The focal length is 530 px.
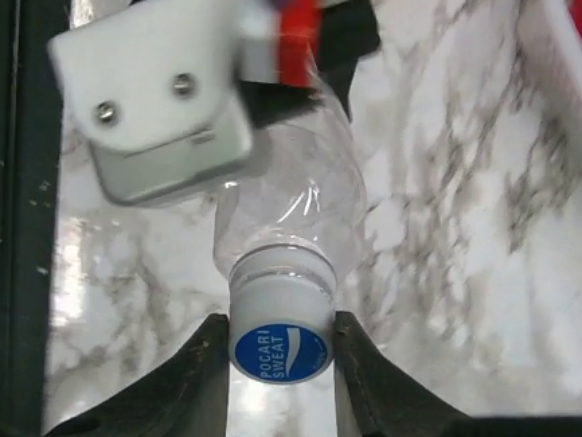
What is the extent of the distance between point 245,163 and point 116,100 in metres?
0.033

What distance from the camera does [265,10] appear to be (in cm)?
9.9

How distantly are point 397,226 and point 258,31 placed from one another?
0.358 m

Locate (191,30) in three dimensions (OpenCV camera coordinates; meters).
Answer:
(-0.022, -0.042, 0.121)

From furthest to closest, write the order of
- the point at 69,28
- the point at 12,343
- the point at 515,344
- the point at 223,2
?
the point at 515,344
the point at 12,343
the point at 69,28
the point at 223,2

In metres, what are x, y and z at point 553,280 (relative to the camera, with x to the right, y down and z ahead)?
(0.240, 0.056, 0.472)

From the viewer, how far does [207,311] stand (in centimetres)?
42.7

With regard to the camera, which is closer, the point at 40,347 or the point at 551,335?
the point at 40,347

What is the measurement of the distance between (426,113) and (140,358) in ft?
1.003

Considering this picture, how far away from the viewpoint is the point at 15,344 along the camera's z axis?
41.3 cm

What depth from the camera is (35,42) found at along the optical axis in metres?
0.386

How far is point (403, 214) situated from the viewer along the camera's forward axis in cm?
44.1

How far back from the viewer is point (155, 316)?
1.380 feet

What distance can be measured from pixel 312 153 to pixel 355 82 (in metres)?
0.274

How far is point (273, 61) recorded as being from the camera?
0.106 meters

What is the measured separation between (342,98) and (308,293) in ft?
0.420

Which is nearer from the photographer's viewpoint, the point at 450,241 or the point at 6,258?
the point at 6,258

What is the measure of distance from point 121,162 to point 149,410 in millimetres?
69

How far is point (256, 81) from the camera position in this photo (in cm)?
11.4

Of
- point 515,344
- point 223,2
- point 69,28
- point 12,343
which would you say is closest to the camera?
point 223,2

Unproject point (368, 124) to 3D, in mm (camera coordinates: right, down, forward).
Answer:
(63, -75, 427)

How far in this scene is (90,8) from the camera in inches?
15.23

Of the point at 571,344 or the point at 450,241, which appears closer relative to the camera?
the point at 450,241
